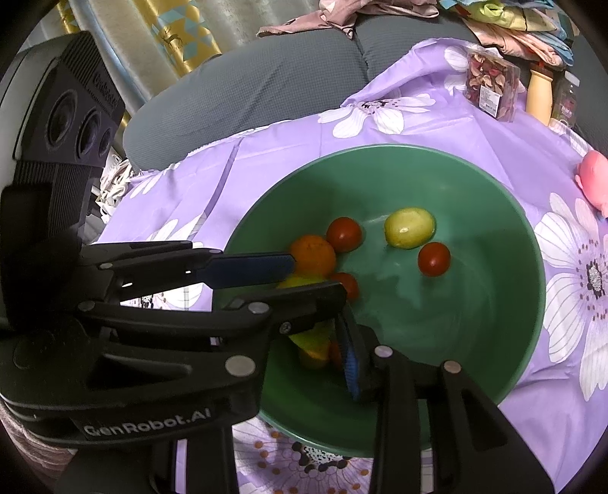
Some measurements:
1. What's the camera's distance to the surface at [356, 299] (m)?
0.18
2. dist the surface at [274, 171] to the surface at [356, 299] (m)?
0.23
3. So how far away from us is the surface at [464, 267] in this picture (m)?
0.16
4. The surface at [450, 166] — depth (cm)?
14
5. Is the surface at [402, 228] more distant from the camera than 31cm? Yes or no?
no
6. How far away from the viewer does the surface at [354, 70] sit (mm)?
377
